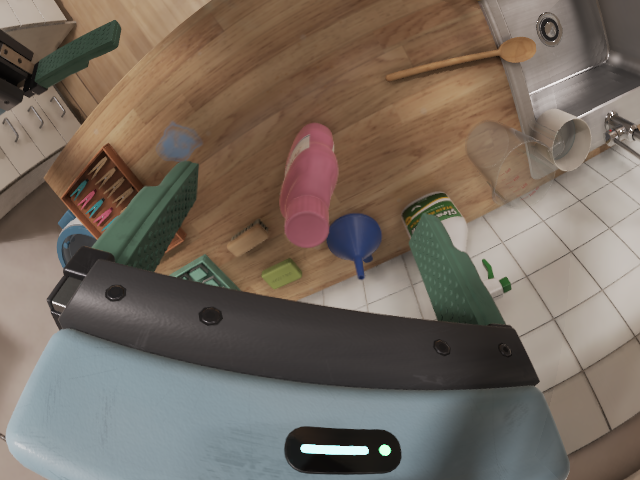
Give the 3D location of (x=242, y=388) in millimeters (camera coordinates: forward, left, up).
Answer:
(47, 13, -24)

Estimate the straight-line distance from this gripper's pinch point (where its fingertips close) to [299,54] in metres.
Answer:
0.407

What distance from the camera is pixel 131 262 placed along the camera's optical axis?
82 millimetres

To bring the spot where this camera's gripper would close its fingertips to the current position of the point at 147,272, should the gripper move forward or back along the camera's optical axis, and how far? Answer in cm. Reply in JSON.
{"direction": "back", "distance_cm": 9.0}

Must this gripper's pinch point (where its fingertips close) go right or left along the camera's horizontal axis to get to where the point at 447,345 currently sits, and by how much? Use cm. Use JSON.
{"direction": "right", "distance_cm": 3.4}

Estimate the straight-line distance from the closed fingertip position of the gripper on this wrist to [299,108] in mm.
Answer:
406

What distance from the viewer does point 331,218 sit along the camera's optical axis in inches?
24.79

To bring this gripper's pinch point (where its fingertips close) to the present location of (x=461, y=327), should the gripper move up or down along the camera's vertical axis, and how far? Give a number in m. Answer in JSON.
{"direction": "down", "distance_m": 0.039}

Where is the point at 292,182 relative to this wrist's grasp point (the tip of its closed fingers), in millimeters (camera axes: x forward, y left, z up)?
(242, 30, 55)

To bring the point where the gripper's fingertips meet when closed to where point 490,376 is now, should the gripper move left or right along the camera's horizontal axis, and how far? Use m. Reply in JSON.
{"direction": "right", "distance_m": 0.044}

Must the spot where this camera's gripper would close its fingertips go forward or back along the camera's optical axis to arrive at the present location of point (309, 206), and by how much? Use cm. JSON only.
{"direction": "forward", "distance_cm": 18.5}

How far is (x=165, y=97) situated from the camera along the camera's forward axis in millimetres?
475

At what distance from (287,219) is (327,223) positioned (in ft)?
0.140

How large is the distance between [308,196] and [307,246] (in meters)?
0.056

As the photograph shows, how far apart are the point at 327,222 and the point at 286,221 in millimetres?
44

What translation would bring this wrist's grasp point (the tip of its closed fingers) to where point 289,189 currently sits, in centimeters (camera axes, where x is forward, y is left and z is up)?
(24.7, 3.4, 4.7)

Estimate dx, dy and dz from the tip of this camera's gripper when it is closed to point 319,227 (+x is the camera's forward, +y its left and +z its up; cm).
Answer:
(18.9, -0.4, -0.4)

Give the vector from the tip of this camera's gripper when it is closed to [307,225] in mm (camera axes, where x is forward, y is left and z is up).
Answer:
(188, 9, -2)

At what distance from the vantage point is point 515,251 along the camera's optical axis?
515 millimetres

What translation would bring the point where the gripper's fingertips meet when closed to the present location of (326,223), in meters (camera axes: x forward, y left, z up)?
(0.186, -0.011, 0.001)
